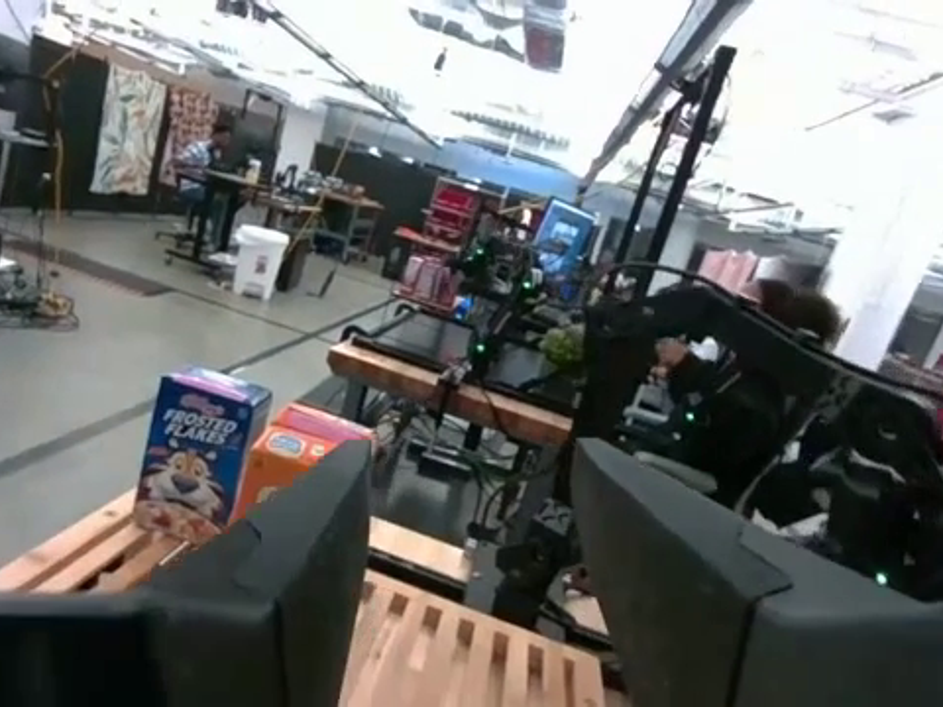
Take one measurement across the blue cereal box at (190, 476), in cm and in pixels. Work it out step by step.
True span ≈ 12.9 cm
Edge pixels: (173, 534), (222, 373)
Span in the image = √((222 - 173)² + (534 - 373)²) = 168 px
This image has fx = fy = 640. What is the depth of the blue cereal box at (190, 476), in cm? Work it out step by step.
Distance from the camera = focal length × true span / span in the image = 640 × 12.9 / 168 = 49.1 cm
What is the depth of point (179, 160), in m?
5.373
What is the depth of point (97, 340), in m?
3.828
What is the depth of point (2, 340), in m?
3.407
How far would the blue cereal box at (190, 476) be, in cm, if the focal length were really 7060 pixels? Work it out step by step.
Distance from the camera = focal length × true span / span in the image = 7060 × 12.9 / 168 = 542.1 cm
